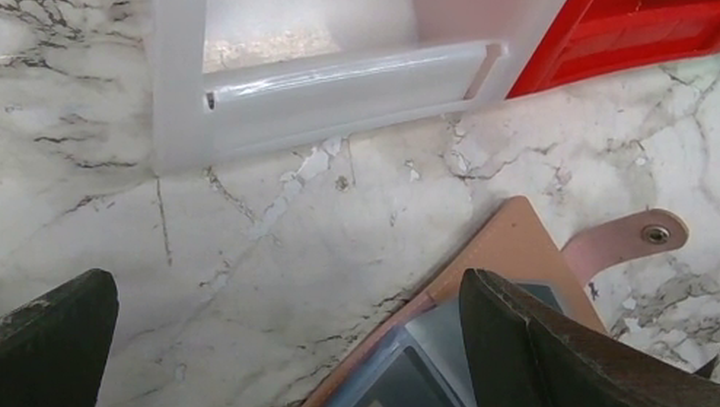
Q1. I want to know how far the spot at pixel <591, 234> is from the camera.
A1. It's roughly 11.4 in from the lens.

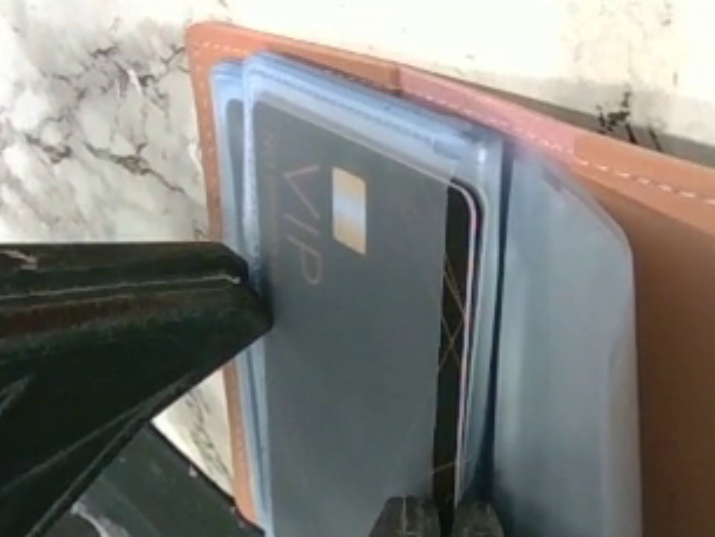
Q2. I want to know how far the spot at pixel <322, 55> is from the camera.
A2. It's roughly 6.4 in from the lens.

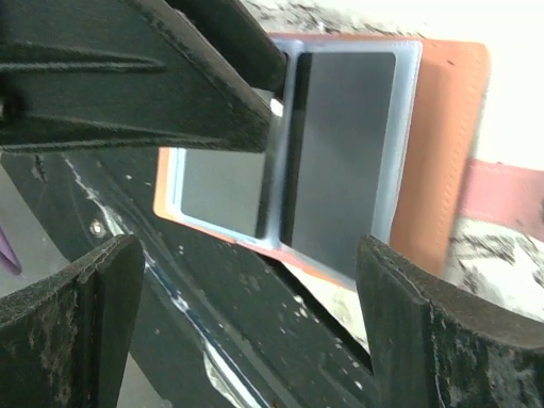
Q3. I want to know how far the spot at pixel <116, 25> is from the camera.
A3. It's roughly 4.3 in from the lens.

